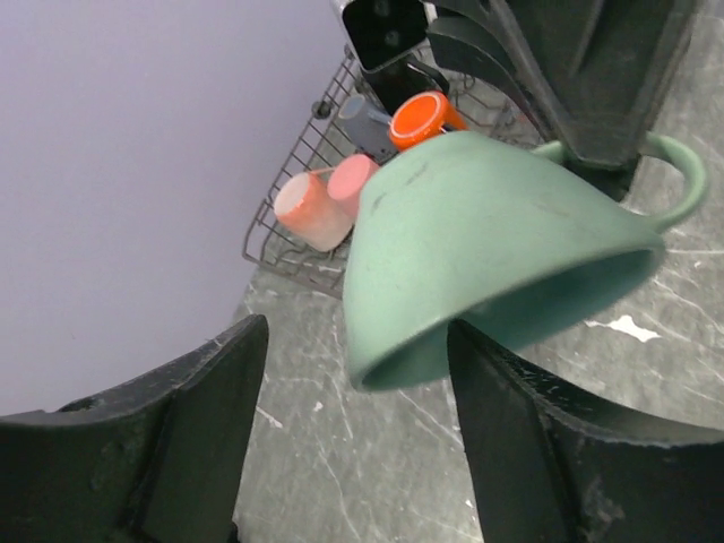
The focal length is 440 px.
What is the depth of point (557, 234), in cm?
10.0
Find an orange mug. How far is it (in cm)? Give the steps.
Location: (421, 119)
Edge pixels: (389, 129), (453, 107)
Size in the image = √((453 - 389)² + (129 - 107)²) = 68 px
Physical size ≈ 8.1 cm
Depth = focal length × physical size / size in the image = 440 × 8.1 / 68 = 52.4 cm
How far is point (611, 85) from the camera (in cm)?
13.0
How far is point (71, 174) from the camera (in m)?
0.561
